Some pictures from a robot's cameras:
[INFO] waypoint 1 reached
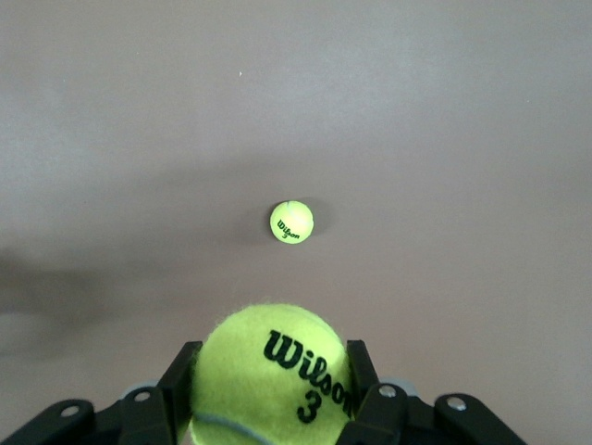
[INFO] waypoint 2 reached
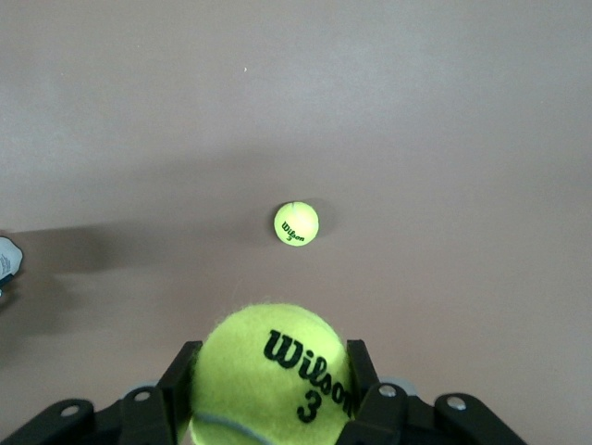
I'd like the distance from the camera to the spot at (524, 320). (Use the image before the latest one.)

26.4 inches

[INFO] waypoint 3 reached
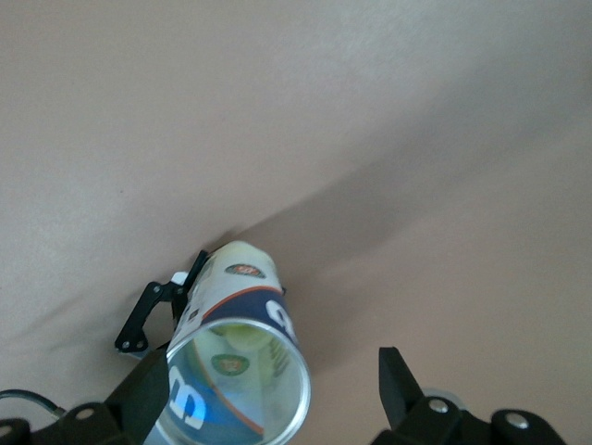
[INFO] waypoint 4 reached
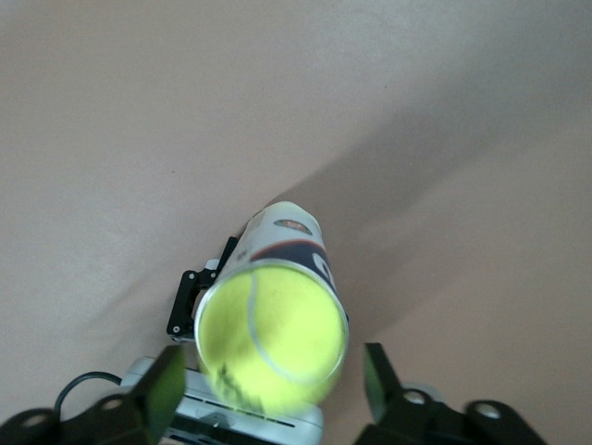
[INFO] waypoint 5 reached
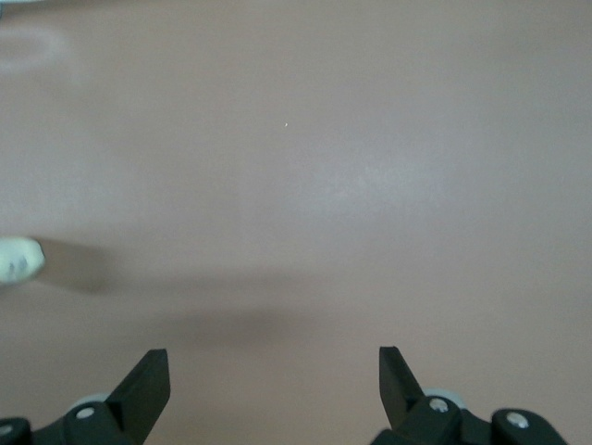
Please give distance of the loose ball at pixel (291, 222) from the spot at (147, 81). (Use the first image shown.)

12.0 inches

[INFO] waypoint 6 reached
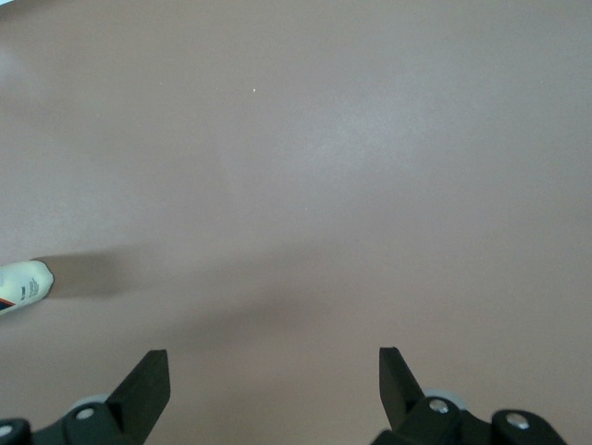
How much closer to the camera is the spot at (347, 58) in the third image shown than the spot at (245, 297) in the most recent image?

10.9 inches

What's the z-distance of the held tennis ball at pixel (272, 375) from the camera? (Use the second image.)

4.6 inches

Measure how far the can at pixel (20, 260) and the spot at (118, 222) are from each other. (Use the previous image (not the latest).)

6.0 inches

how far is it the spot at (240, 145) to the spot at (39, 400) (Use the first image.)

24.4 inches

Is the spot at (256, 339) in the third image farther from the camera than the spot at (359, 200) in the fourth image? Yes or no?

no

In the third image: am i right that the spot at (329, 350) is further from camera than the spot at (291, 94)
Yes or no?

yes

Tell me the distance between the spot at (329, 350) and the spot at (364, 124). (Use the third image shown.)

9.7 inches

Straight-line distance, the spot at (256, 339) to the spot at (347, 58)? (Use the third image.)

10.2 inches

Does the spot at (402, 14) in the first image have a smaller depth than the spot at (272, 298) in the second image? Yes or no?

yes

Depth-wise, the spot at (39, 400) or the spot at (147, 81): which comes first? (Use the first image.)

the spot at (147, 81)

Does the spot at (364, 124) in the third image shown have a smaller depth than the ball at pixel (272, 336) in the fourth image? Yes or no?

no

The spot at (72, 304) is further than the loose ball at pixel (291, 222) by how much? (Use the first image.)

3.3 inches

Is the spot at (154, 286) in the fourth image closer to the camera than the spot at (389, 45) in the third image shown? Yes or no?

no

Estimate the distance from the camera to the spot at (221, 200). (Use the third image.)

13.9 inches

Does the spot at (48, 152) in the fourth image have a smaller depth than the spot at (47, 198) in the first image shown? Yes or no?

yes

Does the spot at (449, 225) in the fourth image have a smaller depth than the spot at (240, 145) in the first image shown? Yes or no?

yes

